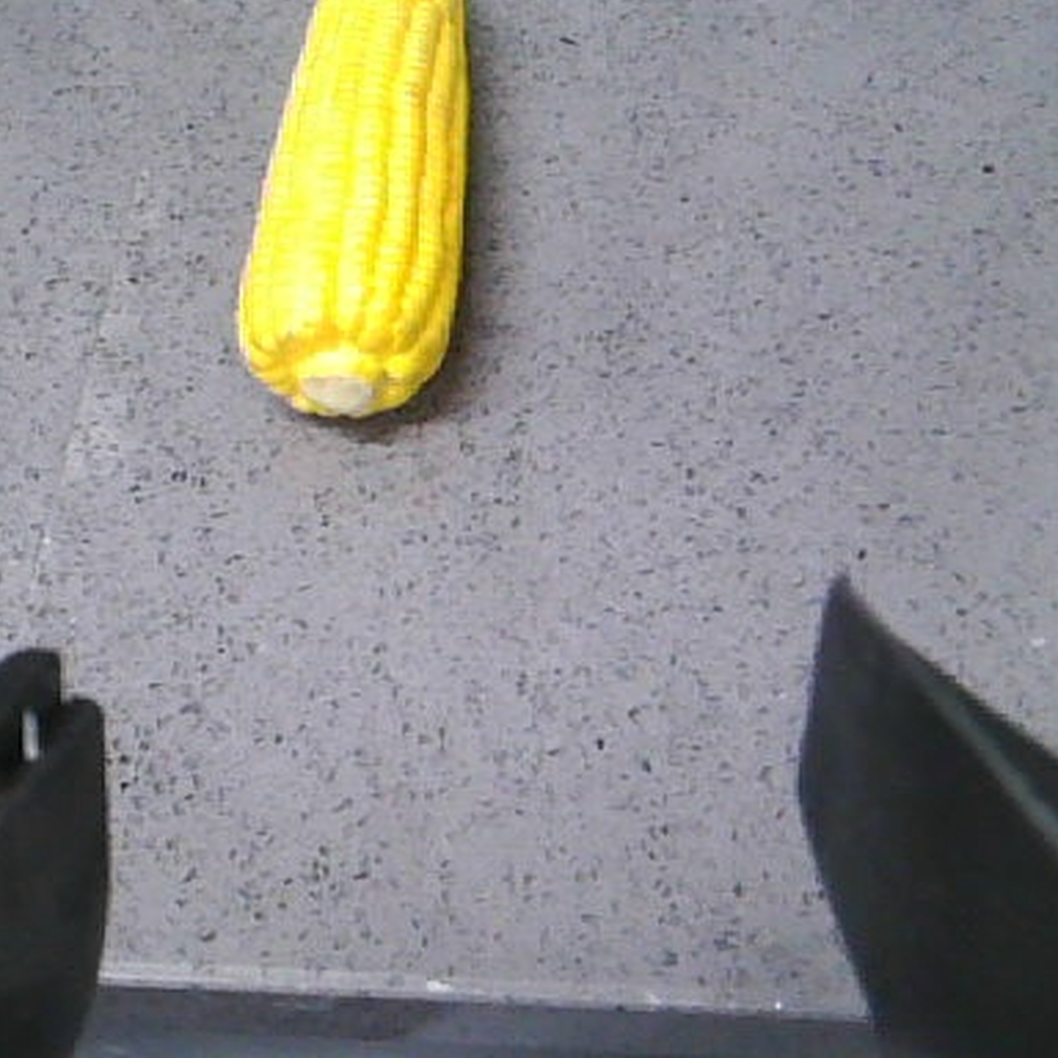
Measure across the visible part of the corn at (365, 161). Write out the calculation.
Real span ≈ 4.9 cm
Edges: (277, 140), (467, 186)
Span in pixels = sqrt((467 - 277)^2 + (186 - 140)^2) = 195 px
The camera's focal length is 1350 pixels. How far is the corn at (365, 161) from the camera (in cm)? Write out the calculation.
Depth = focal length * real span / span in pixels = 1350 * 4.9 / 195 = 33.9 cm
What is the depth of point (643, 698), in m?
0.285
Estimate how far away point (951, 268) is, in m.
0.354
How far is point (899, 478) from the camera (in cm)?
31.6
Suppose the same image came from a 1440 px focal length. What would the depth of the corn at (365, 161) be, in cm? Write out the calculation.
Depth = focal length * real span / span in pixels = 1440 * 4.9 / 195 = 36.2 cm
